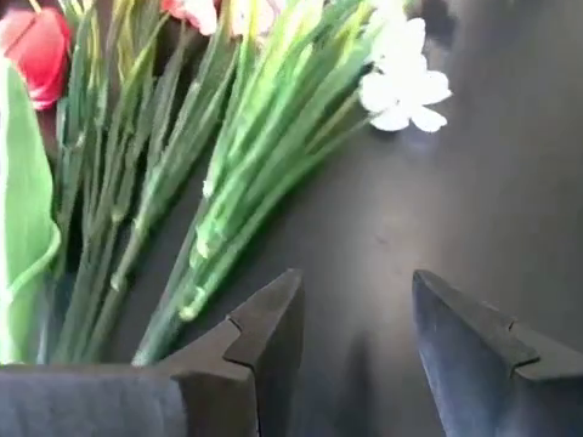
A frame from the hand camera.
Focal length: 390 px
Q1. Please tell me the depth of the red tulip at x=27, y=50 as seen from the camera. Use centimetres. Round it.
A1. Somewhere near 17 centimetres.

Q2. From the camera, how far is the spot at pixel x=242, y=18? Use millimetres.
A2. Around 181 millimetres.

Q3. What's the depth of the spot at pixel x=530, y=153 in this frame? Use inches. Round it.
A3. It's roughly 7 inches from the lens.

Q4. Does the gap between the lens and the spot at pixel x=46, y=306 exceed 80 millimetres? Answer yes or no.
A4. Yes

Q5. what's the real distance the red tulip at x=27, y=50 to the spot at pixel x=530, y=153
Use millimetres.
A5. Around 217 millimetres, point to point.

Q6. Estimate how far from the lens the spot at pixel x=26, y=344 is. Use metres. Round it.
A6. I'd say 0.15 metres.

